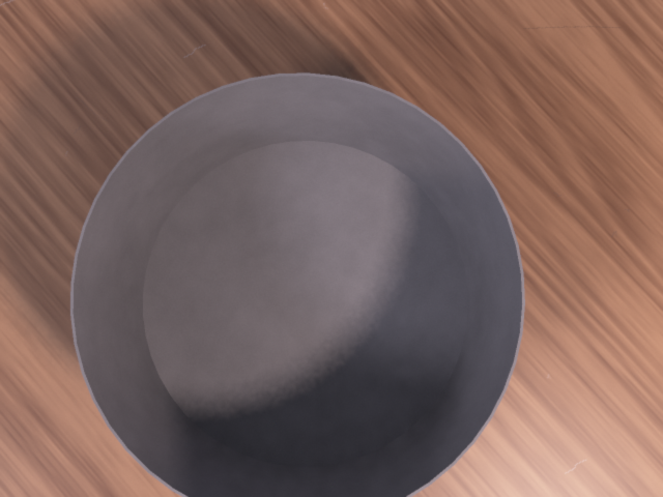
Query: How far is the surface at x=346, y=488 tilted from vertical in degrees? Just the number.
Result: 4
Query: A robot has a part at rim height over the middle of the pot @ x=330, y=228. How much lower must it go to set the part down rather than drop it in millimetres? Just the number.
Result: 107
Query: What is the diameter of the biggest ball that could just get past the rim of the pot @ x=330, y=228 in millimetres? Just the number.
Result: 217
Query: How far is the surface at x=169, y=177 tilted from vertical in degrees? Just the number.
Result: 4
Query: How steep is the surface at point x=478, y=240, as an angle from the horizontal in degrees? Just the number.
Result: 86
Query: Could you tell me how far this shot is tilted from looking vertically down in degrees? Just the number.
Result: 6
